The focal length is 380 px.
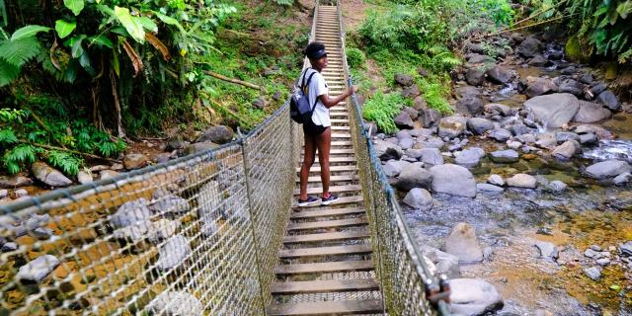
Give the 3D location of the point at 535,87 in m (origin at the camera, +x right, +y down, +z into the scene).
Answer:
(6.23, -2.00, 10.84)

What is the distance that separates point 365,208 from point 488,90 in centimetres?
979

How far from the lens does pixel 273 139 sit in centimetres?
324

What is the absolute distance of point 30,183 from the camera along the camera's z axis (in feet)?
15.9

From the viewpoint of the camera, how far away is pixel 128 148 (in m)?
6.02

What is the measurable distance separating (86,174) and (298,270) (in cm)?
375

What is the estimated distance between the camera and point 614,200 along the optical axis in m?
6.02

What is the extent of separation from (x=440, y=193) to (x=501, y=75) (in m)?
7.34

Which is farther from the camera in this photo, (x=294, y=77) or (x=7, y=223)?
(x=294, y=77)

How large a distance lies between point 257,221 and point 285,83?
7.24 meters

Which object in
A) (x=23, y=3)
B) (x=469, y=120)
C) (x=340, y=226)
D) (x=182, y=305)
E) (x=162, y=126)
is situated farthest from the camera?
(x=469, y=120)

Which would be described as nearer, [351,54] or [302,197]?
[302,197]

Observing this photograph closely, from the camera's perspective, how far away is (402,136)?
8.88 m

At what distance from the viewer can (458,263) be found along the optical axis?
15.4 feet

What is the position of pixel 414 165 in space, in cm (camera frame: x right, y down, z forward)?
(184, 14, 714)

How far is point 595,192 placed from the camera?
20.9 feet

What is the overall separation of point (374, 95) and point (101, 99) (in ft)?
20.3

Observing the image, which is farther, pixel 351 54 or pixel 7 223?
pixel 351 54

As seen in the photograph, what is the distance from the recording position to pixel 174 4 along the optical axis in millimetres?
5477

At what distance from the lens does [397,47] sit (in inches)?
456

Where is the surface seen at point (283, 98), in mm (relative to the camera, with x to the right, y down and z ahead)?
(-747, -1390, 8898)

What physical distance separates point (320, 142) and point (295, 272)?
48.5 inches

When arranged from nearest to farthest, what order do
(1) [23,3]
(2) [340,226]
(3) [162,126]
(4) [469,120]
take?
(2) [340,226] → (1) [23,3] → (3) [162,126] → (4) [469,120]
